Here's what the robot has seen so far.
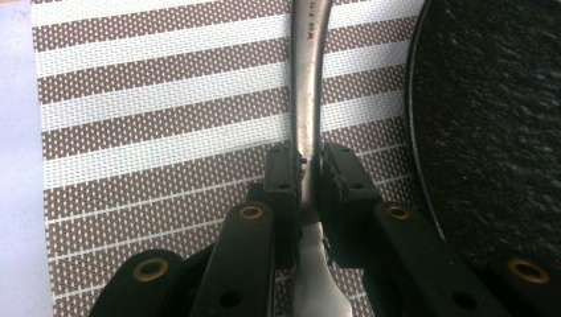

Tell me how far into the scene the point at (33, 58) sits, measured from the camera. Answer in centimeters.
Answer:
11.5
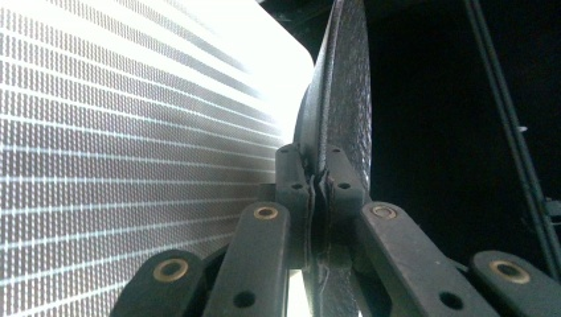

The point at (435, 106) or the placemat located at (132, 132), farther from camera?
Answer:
point at (435, 106)
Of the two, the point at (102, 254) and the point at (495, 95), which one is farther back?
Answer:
point at (495, 95)
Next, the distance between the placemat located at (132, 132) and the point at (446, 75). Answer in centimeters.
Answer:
119.9
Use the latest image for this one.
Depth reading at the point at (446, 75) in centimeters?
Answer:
107.9
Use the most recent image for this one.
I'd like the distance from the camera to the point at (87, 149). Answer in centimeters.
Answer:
13.9
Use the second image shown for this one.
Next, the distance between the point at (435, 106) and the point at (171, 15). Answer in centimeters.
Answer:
110.5
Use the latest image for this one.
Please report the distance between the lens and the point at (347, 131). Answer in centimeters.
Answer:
17.1
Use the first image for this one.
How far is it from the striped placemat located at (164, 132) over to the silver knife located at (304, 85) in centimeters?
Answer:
5.7
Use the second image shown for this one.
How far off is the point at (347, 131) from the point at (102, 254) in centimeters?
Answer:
14.2
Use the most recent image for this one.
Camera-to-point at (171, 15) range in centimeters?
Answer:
21.1
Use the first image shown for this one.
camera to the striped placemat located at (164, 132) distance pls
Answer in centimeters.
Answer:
11.2
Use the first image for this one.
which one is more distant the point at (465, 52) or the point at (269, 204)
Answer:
point at (465, 52)
